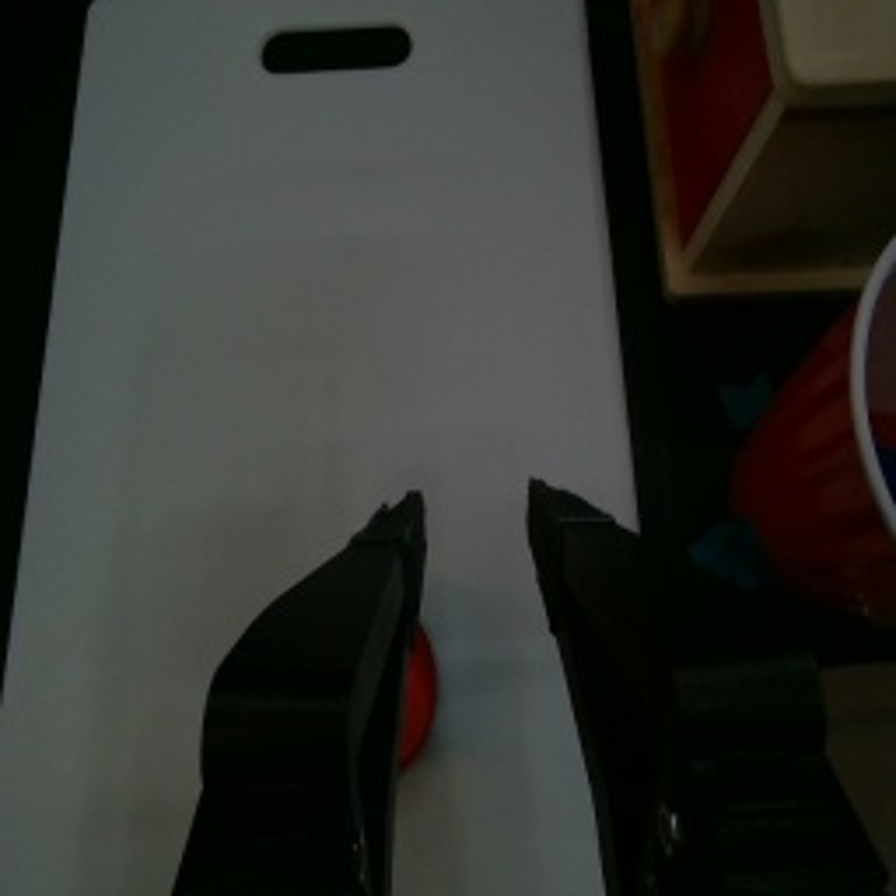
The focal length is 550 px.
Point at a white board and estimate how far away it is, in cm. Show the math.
Location: (316, 316)
Opposite edges: (36, 447), (628, 447)
Span in pixels = 628 - 36 = 592 px
Physical span: about 24.7 cm
Distance from the camera = focal length * physical span / span in pixels = 550 * 24.7 / 592 = 22.9 cm
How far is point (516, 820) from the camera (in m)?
0.20
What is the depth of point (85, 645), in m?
0.21
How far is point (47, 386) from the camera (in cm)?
23.2
